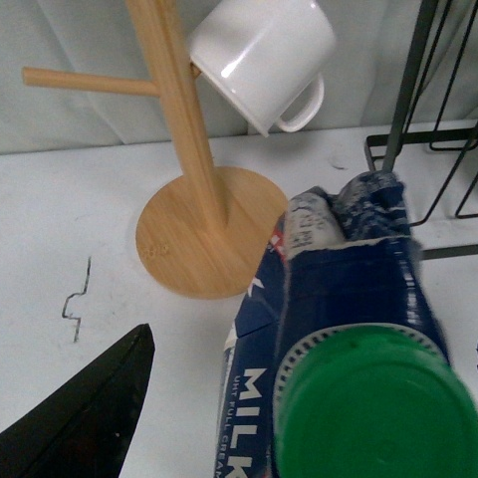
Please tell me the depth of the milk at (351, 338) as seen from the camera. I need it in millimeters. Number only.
56
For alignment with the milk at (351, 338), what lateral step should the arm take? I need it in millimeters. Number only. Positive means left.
-2
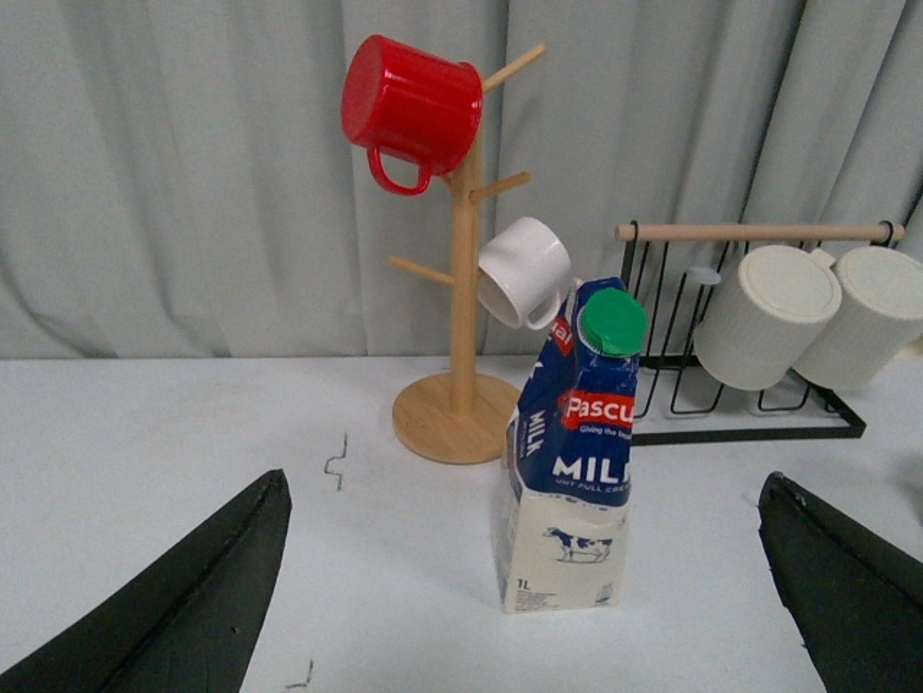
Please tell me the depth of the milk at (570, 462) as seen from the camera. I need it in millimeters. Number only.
281
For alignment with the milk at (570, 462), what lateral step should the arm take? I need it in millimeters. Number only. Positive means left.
-45
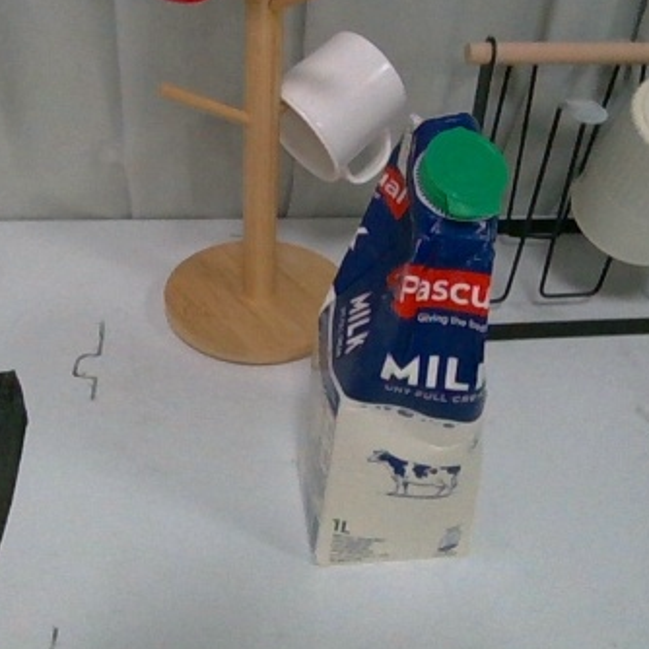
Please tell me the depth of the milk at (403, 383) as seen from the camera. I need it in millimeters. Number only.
285
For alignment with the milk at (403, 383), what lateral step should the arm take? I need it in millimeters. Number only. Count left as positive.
-45
